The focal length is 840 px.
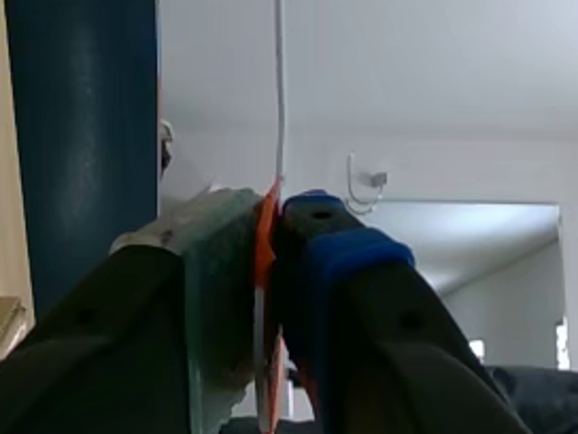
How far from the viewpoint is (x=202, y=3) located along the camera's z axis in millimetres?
1916

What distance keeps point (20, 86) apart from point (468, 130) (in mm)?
2205

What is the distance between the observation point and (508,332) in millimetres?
2953

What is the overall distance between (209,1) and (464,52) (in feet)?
2.17

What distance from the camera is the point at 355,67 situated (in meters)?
2.21

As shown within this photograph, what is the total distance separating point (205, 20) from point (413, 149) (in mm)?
946

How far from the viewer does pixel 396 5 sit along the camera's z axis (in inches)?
74.18

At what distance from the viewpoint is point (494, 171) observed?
266.6 centimetres

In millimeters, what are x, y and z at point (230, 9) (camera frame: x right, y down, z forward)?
(-133, -482, 1944)

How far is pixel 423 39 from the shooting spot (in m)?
2.04

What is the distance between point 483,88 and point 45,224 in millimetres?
1898

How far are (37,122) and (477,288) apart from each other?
285.0 centimetres

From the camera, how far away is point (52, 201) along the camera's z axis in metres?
0.58

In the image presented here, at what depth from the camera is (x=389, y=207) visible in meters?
2.67

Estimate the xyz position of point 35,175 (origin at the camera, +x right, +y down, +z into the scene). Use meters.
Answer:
(-0.167, -0.028, 0.565)

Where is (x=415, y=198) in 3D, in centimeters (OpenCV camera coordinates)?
(40.7, -5.8, 265.1)

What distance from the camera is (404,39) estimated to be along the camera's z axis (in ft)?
6.72
